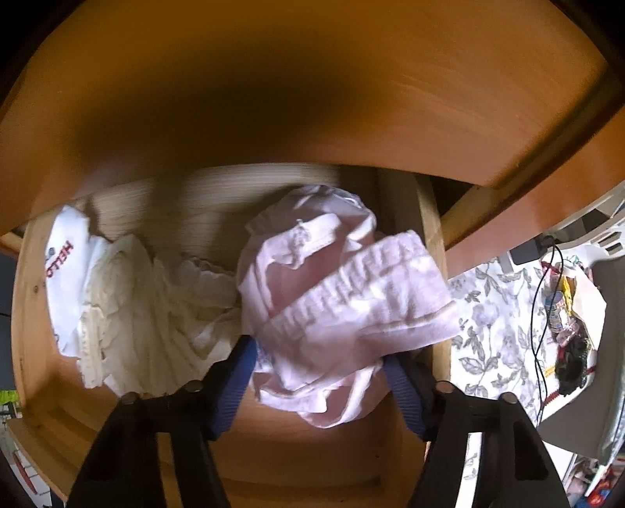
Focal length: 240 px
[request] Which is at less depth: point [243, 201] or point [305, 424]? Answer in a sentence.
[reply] Point [305, 424] is nearer the lens.
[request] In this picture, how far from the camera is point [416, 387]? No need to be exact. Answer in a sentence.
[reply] It's 73 millimetres away.
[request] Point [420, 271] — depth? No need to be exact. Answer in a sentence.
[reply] That's 82 millimetres.
